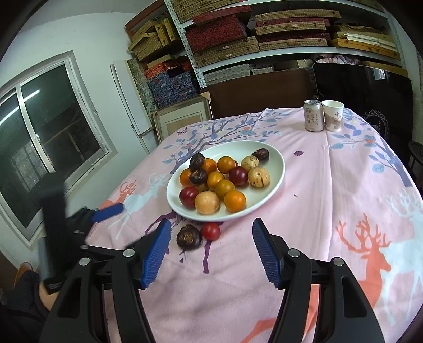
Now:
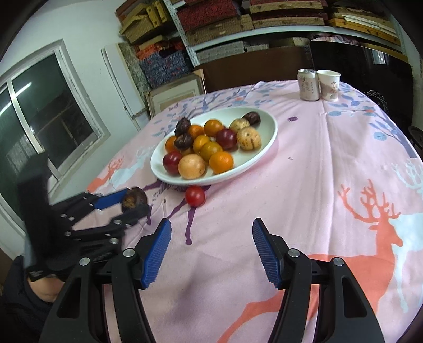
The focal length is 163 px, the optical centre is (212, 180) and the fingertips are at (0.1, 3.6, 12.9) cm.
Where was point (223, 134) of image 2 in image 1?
[236, 172]
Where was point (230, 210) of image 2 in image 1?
[242, 244]
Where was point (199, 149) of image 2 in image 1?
[213, 186]
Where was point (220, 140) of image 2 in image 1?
[232, 177]
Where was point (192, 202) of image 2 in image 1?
[209, 236]
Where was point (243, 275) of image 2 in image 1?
[255, 298]
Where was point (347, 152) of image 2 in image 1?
[346, 189]
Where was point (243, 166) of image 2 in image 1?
[255, 205]
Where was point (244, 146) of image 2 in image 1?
[255, 184]
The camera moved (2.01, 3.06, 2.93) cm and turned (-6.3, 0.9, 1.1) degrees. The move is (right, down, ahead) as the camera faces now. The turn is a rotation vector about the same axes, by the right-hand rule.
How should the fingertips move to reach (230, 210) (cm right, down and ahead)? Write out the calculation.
In image 1: (242, 244)
Lens distortion: too large to triangulate
Estimated depth: about 21.1 cm
Right of the camera = (x - centre x) * depth / focal length = (230 - 212) * 21.1 / 163 = 2.3 cm
Down from the camera = (y - centre y) * depth / focal length = (210 - 180) * 21.1 / 163 = 3.9 cm
From the fingertips = (right, down, depth) - fingertips = (2.3, 3.9, 21.1) - (0.1, 3.6, 12.9) = (2.2, 0.3, 8.2) cm
Is that point where the fingertips would close? no
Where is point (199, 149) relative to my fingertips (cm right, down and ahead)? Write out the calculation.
In image 1: (213, 186)
Lens distortion: small
Corrected for the turn = (213, 186) rotated by (6.3, -0.9, -1.1) degrees = (210, 168)
Parallax in y = 168 - 149 = 19 px
Pixels from centre = 168 - 180 = -12 px
Depth = (focal length * move down - pixels from centre * move ahead) / parallax = (163 * 3.06 - (-12) * 2.93) / 19 = (498.78 - (-35.16)) / 19 = 533.94 / 19 = 28.1 cm
Right of the camera: about -2.4 cm
Down from the camera: about -5.3 cm
From the fingertips = (right, down, depth) - fingertips = (-2.4, -5.3, 28.1) - (0.1, 3.6, 12.9) = (-2.5, -8.9, 15.2) cm
Is that point where the fingertips would close? no
